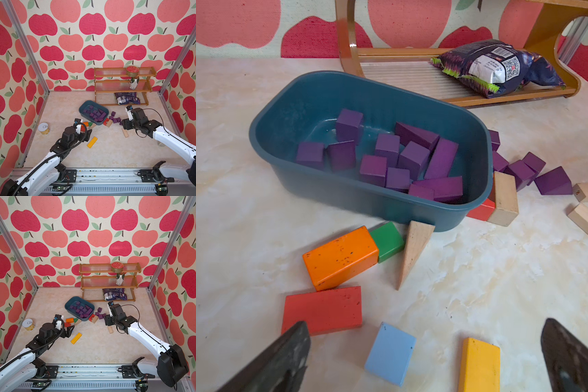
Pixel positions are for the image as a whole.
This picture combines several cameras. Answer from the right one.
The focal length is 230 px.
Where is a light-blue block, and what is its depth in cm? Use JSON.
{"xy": [390, 353], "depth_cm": 16.7}
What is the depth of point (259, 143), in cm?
21.3
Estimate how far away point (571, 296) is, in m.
0.26
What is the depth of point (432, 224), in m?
0.24
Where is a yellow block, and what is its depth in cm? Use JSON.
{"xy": [477, 371], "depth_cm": 18.4}
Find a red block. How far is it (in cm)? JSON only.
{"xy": [321, 307], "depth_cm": 18.8}
